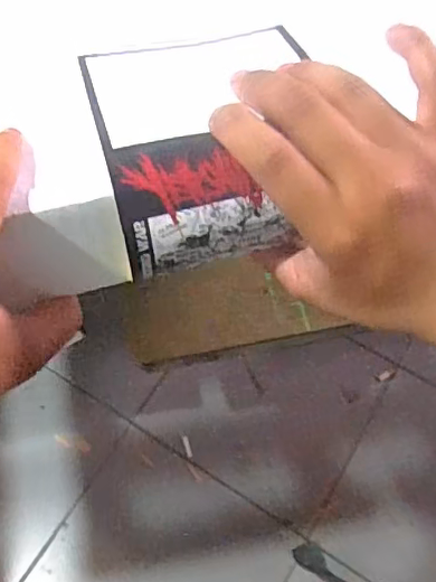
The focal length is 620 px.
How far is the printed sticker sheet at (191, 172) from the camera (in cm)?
26.3
